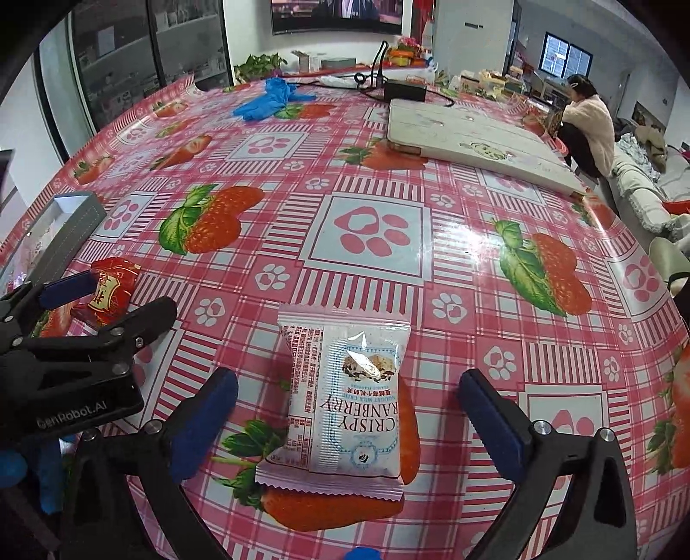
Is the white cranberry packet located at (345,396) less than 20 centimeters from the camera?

Yes.

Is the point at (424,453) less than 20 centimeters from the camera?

Yes.

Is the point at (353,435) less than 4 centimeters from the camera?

No.

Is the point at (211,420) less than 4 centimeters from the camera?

No.

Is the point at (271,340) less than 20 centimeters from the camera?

Yes.

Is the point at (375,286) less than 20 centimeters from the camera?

Yes.

